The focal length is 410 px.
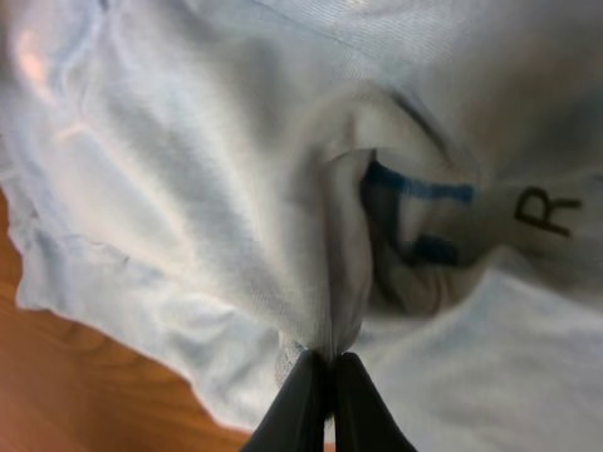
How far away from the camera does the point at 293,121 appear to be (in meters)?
0.119

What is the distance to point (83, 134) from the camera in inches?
6.43

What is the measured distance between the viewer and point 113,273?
0.645 feet

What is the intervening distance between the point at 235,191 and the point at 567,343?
4.08 inches

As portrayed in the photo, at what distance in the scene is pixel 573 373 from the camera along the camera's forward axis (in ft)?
0.338

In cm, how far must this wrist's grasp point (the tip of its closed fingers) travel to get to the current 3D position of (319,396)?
1.7

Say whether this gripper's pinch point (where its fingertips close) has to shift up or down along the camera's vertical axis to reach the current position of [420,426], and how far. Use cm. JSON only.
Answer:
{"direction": "down", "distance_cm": 3.3}

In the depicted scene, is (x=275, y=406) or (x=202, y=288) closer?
(x=275, y=406)

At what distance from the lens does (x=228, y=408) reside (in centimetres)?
18.4

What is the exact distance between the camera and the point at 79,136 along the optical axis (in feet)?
0.543

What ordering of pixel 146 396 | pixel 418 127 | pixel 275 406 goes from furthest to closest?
pixel 146 396 > pixel 418 127 > pixel 275 406

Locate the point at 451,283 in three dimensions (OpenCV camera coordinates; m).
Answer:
(0.042, 0.016, 0.112)

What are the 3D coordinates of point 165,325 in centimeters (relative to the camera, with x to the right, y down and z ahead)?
(-6.1, 4.5, 18.9)

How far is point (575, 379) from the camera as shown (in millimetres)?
103

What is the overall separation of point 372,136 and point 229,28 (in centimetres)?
5.5

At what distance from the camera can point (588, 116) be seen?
3.36 inches

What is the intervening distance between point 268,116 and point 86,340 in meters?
0.206

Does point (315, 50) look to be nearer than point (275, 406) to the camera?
No

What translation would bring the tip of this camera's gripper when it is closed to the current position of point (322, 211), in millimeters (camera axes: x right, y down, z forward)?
(0, -39, 28)

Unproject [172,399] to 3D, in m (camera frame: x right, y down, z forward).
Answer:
(-0.068, 0.092, 0.220)

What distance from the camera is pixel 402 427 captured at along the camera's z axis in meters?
0.138

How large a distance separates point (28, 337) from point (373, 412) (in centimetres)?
31.6

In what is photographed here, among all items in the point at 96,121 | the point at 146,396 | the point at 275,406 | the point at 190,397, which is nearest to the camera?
the point at 275,406

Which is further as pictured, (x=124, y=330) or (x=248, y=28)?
(x=124, y=330)

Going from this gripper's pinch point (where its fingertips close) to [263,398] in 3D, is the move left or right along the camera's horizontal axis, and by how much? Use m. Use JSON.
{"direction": "left", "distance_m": 0.022}

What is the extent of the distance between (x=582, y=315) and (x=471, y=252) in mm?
30

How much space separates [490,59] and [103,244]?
0.555ft
